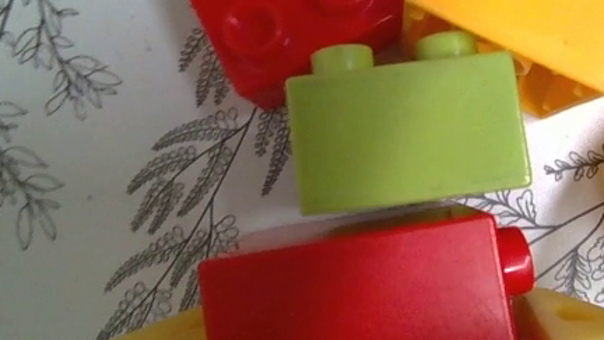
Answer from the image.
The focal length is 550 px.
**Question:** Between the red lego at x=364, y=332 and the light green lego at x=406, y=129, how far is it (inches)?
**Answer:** About 1.1 inches

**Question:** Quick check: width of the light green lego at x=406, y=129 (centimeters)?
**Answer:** About 1.9 centimeters

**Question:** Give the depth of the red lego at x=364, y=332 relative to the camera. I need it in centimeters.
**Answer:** About 7.2 centimeters

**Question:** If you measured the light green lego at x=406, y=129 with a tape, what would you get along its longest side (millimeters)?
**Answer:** About 32 millimeters

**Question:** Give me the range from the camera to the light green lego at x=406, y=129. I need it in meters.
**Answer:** About 0.074 meters

